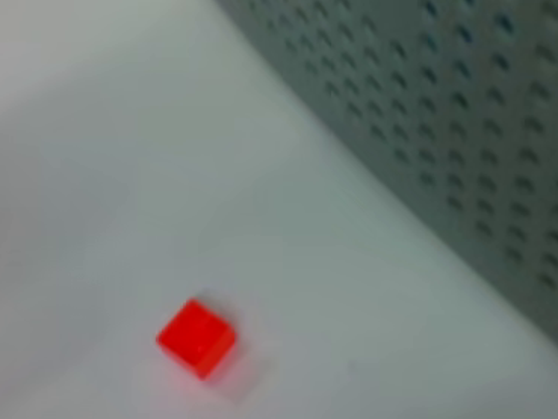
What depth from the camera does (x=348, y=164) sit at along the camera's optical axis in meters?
0.289

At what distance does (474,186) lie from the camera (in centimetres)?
21.8

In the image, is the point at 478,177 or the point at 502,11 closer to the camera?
the point at 502,11

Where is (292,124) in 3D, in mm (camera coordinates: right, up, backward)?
(4, 28, -301)

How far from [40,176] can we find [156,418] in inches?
3.77

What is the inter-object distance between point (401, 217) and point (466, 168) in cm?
6.4

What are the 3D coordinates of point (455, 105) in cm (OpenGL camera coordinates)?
(3.8, 2.3, -19.8)

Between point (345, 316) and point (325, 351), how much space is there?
0.039 ft

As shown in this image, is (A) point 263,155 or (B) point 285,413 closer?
(B) point 285,413

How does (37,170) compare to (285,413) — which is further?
(37,170)

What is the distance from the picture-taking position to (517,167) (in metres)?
0.193

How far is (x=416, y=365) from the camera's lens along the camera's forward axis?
25.3 centimetres

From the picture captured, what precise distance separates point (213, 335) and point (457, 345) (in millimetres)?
68

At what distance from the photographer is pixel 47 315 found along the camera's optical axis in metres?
0.280

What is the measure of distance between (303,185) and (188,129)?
46 mm

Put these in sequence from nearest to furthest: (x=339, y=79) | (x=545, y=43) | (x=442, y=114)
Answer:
(x=545, y=43), (x=442, y=114), (x=339, y=79)

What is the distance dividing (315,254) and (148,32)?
11.1 centimetres

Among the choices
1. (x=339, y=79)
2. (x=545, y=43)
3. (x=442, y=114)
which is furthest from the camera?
(x=339, y=79)

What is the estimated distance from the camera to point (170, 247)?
0.936 ft

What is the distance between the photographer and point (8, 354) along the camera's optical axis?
10.82 inches

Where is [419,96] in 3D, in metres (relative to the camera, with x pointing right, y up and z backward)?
(0.032, 0.026, -0.210)

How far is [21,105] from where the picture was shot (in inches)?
12.75

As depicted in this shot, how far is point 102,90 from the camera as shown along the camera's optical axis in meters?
0.322
